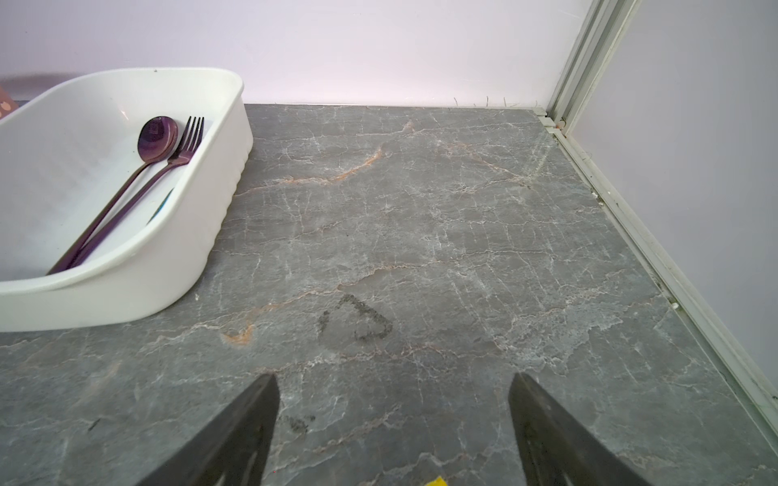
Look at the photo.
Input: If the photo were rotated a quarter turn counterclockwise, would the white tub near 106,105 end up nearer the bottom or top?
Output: bottom
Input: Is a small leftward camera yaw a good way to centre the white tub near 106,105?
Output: yes
